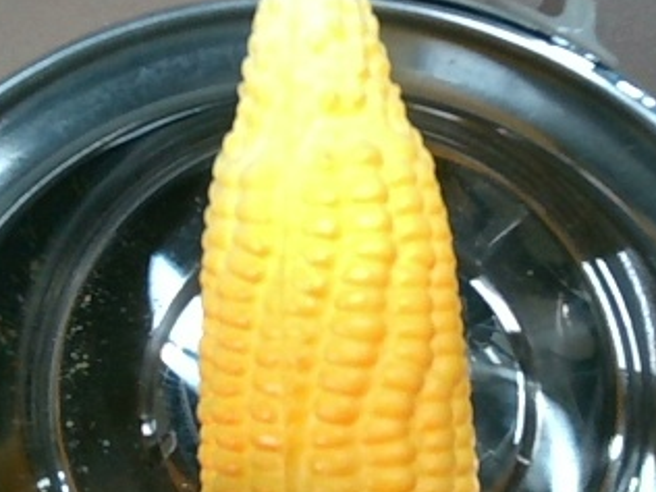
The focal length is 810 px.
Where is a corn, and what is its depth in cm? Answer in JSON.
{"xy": [333, 410], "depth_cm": 12.3}
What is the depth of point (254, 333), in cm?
12.4
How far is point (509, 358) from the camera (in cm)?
25.4
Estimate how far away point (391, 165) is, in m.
0.123
